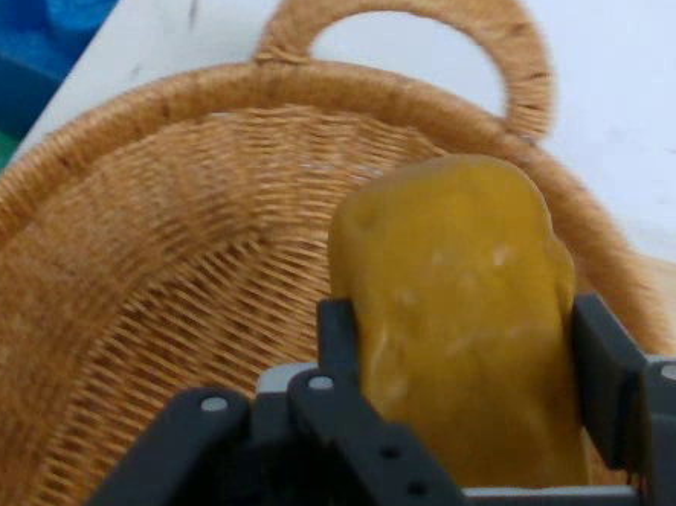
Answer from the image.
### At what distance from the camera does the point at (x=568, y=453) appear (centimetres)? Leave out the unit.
17.5

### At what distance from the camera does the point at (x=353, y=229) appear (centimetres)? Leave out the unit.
19.3

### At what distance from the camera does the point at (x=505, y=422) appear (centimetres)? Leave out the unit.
17.2

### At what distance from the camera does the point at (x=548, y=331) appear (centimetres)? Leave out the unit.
17.7

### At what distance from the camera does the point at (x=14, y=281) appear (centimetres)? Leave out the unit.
34.5

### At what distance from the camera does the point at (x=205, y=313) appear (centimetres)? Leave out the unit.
37.8

